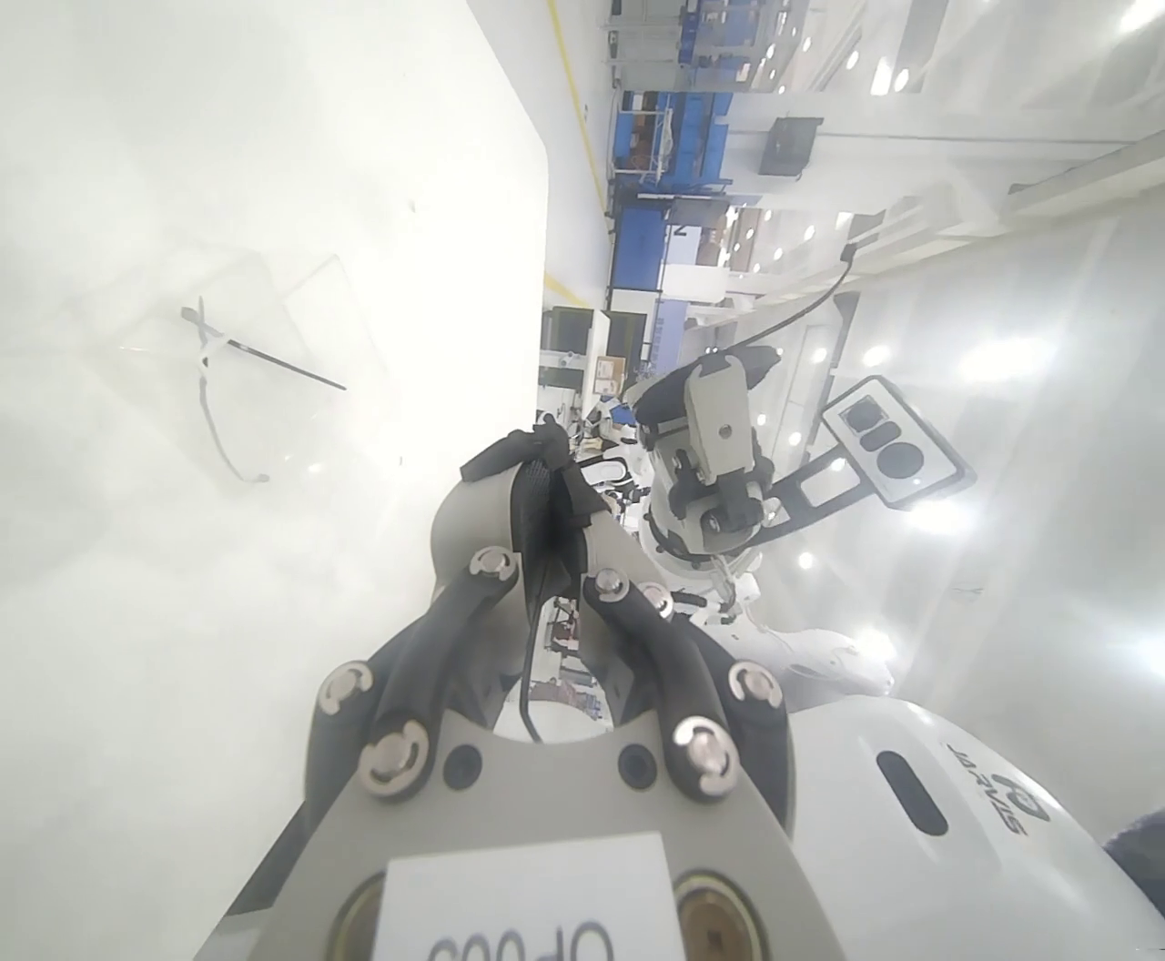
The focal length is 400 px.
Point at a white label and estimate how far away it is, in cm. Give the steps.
Location: (596, 899)
Endpoints: (384, 897), (673, 897)
Apparent size = 673 − 384 = 289 px
Physical size ≈ 3.4 cm
Depth = focal length × physical size ÷ apparent size = 400 × 3.4 ÷ 289 = 4.7 cm
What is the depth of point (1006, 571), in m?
3.816
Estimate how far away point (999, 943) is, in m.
0.269
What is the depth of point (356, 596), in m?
0.323
